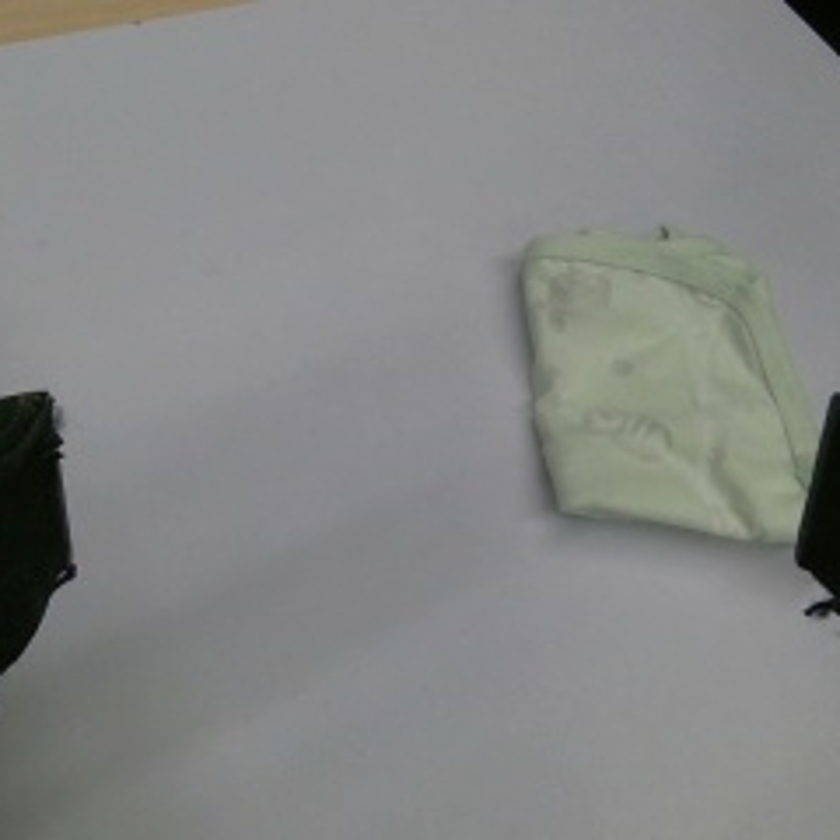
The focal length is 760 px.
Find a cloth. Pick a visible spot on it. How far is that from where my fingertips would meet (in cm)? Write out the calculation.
Where the fingertips would meet: pixel (452, 434), depth ~ 11.2 cm
Cloth: pixel (659, 383), depth ~ 29.8 cm
Forward = object depth - fingertip depth = 29.8 - 11.2 = 18.6 cm
Right of the fingertips ~ 9.8 cm
Down from the fingertips ~ -1.7 cm
Total distance = sqrt(forward**2 + right**2 + down**2) = sqrt(18.6**2 + 9.8**2 + (-1.7)**2) = 21.1 cm
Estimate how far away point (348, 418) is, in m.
0.278
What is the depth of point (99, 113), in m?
0.314
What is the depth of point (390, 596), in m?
0.251
